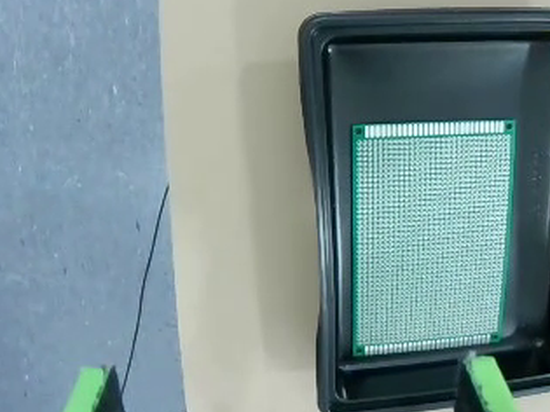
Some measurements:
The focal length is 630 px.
real distance pixel (x=409, y=238) to pixel (x=51, y=86):
1033 millimetres
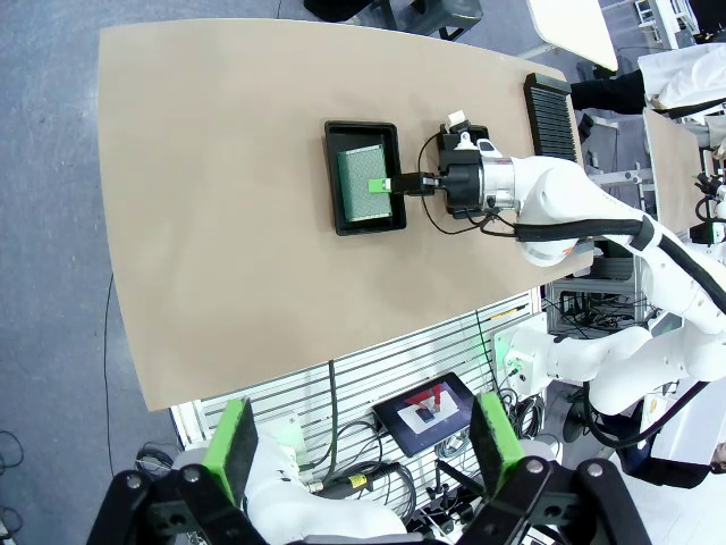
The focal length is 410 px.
real distance pixel (x=428, y=491) to pixel (x=577, y=18):
1617 millimetres
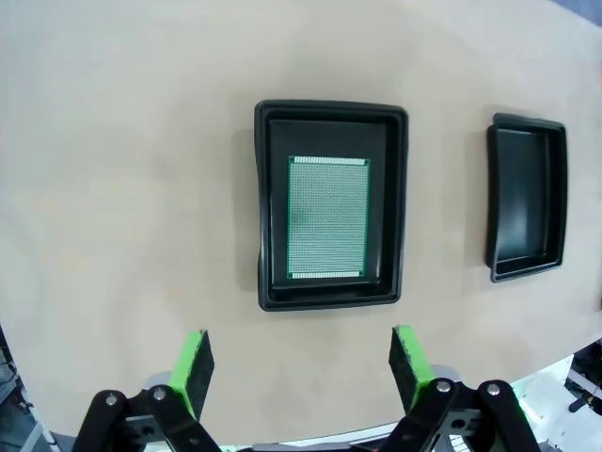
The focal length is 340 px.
real distance pixel (x=57, y=91) to pixel (x=93, y=278):
184 millimetres
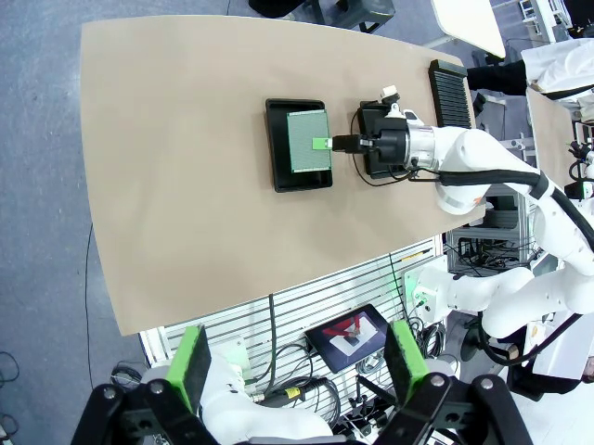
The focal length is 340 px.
real distance pixel (x=503, y=231) to pixel (x=445, y=235):
529 millimetres
